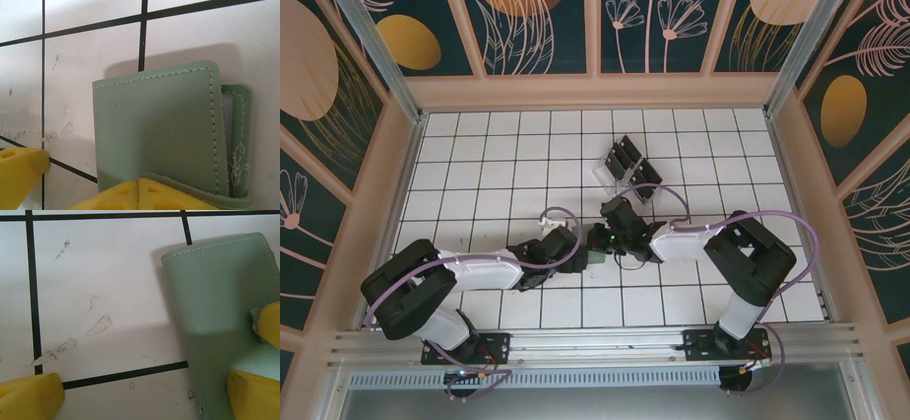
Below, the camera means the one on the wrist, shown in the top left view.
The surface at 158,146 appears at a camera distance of 9.4 cm.
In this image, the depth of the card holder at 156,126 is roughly 9.4 cm.
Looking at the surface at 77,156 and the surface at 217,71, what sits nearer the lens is the surface at 217,71.
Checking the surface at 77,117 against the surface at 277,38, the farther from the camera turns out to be the surface at 77,117.
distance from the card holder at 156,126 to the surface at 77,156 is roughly 8.3 cm
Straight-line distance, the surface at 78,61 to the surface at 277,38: 11.5 cm.
